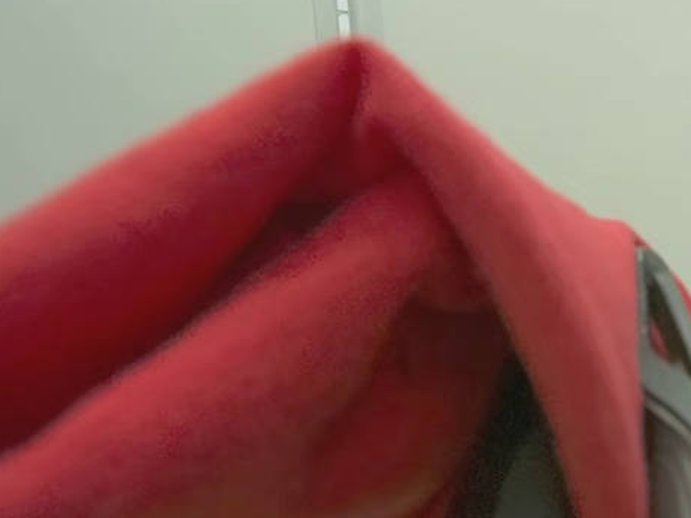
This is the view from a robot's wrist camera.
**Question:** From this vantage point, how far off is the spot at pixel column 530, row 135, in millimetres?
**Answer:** The depth is 1024 millimetres.

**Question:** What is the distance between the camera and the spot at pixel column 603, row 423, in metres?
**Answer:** 0.07 metres, roughly.

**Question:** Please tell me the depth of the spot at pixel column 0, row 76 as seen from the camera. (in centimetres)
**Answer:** Estimated at 77 centimetres.

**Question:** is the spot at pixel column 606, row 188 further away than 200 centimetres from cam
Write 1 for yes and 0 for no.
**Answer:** 0

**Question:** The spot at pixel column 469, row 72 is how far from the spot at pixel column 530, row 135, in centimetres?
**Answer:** About 13 centimetres.

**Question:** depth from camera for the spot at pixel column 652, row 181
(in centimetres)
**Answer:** It's about 112 centimetres away.

